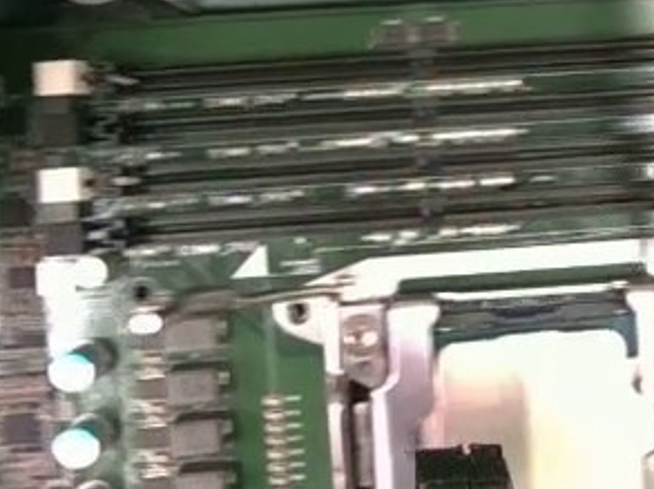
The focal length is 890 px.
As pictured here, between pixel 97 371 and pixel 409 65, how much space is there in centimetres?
8.8

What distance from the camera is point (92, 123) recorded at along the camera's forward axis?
174 millimetres

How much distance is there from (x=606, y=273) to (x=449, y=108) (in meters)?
0.05

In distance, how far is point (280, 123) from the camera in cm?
18.4

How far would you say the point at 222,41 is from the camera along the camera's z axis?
18.3cm

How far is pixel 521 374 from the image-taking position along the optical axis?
0.18m

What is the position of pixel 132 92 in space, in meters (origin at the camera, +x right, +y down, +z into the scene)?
(-0.039, -0.031, 0.182)

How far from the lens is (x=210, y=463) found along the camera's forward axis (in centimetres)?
18.7

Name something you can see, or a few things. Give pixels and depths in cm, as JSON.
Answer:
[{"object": "cpu", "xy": [539, 411], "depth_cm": 18.0}]

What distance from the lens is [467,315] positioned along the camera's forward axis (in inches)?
7.13

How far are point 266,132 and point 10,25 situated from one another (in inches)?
2.26

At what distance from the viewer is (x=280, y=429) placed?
0.19 meters

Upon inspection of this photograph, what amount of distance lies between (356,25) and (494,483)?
9.5 cm

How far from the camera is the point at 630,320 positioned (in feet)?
0.59

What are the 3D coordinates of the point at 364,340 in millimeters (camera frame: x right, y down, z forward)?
(8, 19, 183)
